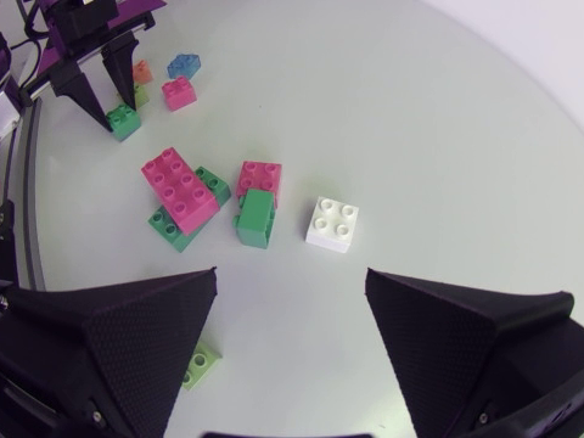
Operator: What depth does the camera see the point at (489,274) at? Answer in mm.
Robot: 197 millimetres
Operator: Work out how far the green brick located at (254,218) is from the camera's viewpoint. Answer in mm.
Robot: 182 millimetres
Operator: Could you check which is nearer to the camera, the white brick located at (332,225) or the point at (458,158)?
Robot: the white brick located at (332,225)
Operator: how far is it the point at (89,254) to the point at (462,95)
Answer in mm.
Robot: 479 millimetres
Operator: Can you tell how far the point at (89,254) is from the camera? Answer in mm.
Robot: 196 millimetres
